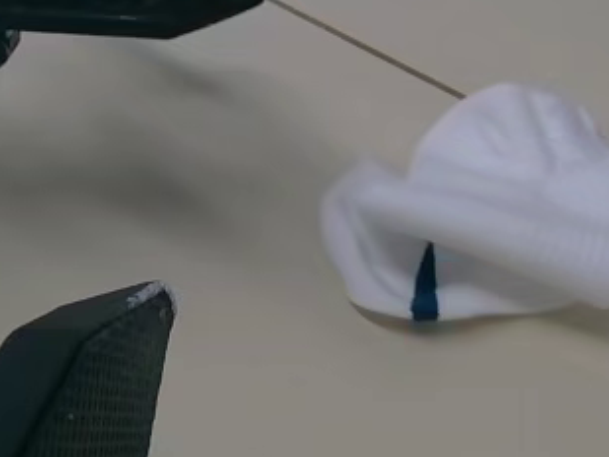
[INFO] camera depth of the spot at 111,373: 8.2 cm
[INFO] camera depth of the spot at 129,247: 27.0 cm
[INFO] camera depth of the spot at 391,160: 29.4 cm
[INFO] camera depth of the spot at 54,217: 28.2 cm
